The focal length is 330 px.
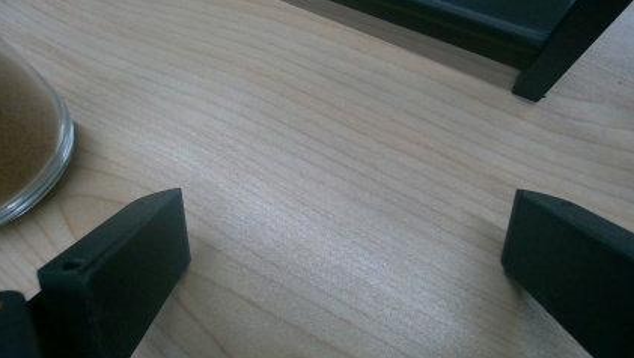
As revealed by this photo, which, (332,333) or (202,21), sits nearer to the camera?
(332,333)

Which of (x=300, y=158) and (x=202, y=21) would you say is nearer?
(x=300, y=158)

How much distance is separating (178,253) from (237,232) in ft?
0.054

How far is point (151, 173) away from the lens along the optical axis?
8.1 cm

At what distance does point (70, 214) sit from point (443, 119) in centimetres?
9.7

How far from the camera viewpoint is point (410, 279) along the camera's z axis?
69mm

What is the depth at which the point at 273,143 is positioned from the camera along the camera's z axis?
0.280ft

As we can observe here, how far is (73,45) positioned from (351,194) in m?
0.101

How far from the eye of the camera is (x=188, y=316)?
0.066 meters

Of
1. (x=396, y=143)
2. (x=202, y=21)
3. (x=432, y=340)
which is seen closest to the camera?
(x=432, y=340)

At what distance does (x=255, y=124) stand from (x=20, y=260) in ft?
0.202

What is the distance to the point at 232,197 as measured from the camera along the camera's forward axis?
0.257ft

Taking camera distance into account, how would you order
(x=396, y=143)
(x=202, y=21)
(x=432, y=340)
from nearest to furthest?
(x=432, y=340)
(x=396, y=143)
(x=202, y=21)

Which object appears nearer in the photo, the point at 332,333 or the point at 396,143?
the point at 332,333

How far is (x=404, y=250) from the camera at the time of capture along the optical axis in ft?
0.236

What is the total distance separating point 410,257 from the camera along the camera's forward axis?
0.233ft

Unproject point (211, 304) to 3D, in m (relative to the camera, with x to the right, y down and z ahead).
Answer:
(-0.022, 0.026, 0.067)

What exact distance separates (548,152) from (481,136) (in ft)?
0.056

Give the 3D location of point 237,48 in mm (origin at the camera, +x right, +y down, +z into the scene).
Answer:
(-25, -41, 102)

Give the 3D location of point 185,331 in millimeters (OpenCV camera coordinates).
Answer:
(-26, 30, 64)

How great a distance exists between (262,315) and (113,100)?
7.4 cm

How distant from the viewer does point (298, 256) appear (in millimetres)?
72

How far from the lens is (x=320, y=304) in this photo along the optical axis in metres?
0.067
